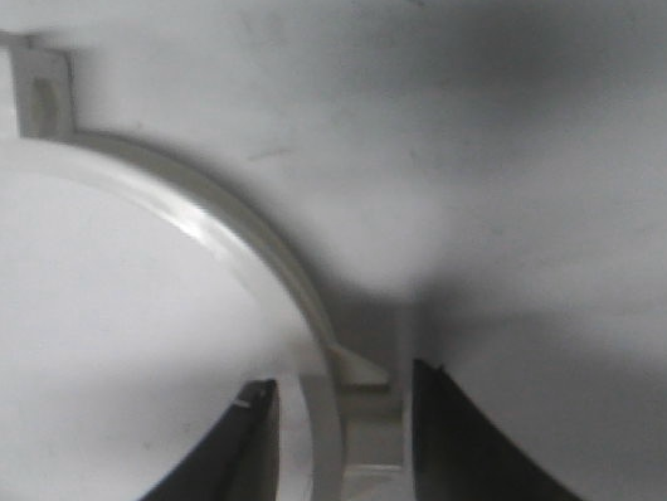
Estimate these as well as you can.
Euclidean distance the spot at (49, 193) to the spot at (423, 286) (m) = 0.083
camera depth of the spot at (58, 316) (m) = 0.140
distance between the spot at (594, 74) and the spot at (638, 361) (m) = 0.062
measured depth of the spot at (423, 286) (m) = 0.134
the spot at (638, 361) depth (m) = 0.134
camera-to-spot at (195, 487) distance (m) = 0.078
